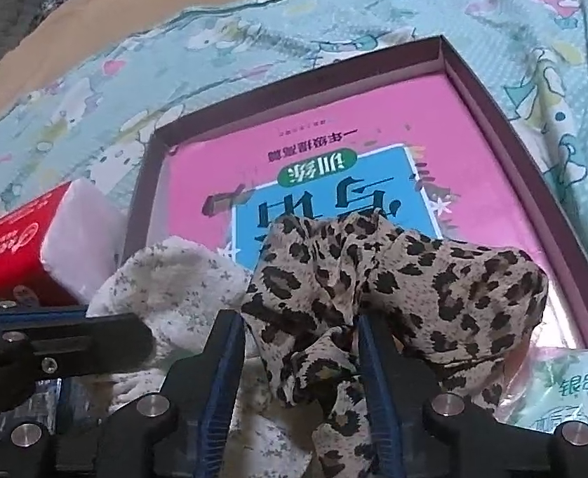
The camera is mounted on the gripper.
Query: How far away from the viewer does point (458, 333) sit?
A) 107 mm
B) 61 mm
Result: A
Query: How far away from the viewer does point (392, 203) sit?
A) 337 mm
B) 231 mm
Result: B
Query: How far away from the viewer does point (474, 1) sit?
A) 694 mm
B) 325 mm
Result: B
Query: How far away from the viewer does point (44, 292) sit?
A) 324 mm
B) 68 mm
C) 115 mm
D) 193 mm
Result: D
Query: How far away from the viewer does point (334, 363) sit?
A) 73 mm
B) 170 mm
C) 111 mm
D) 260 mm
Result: C
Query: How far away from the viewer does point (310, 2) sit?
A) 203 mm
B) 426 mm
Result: B
